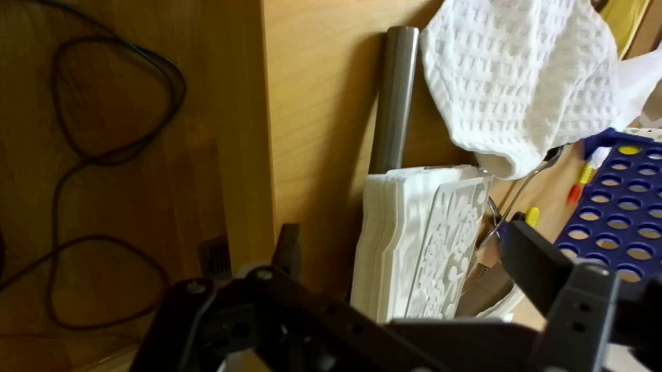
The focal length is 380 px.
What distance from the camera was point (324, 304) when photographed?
0.094 meters

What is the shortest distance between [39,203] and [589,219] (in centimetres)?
96.7

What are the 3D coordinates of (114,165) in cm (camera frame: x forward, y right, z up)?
(83.5, -48.1, 5.0)

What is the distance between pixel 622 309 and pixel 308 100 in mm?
179

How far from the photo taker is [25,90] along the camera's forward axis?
27.70 inches

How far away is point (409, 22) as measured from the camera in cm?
26.7

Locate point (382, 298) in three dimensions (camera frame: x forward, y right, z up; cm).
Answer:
(22.6, 3.0, -6.6)

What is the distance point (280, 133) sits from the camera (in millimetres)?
224

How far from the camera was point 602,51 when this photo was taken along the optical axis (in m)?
0.429

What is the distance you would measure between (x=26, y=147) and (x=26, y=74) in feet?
0.450

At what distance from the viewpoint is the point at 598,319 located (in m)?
0.087

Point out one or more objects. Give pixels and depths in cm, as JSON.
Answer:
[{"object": "metal tube", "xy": [395, 98], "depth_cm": 25.3}, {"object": "raised floral panel", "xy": [447, 248], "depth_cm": 28.0}]

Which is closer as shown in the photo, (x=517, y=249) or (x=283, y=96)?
(x=517, y=249)

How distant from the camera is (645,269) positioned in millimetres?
409

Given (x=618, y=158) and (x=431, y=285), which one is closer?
(x=431, y=285)

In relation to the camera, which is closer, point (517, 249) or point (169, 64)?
point (517, 249)

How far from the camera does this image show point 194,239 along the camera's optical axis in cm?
101.0

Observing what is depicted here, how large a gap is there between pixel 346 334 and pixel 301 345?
0.019 m
